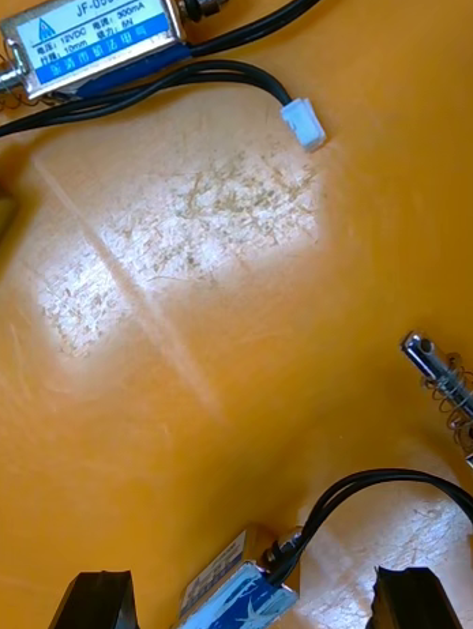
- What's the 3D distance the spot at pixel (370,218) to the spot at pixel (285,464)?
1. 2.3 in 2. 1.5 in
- 1.
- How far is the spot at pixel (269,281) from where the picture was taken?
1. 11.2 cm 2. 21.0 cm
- 1.
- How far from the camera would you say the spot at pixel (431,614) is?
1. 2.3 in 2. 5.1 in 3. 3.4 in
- 3.
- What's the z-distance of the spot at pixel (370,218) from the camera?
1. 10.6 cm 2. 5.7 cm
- 1.
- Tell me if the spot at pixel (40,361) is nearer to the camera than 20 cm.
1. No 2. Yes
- 2.
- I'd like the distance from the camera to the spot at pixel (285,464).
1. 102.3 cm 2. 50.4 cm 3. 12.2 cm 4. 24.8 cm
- 3.
